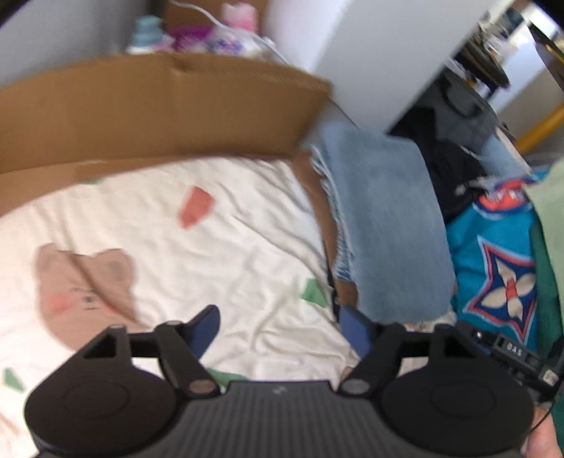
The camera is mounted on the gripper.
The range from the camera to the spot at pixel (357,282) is 31.4 cm.
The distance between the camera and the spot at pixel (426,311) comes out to 34.1 cm.
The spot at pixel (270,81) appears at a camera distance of 32.7 cm.
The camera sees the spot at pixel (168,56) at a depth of 27.0 cm.
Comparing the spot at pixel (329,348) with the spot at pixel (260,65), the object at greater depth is the spot at pixel (329,348).
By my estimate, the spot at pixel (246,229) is 42.5 cm from the camera.
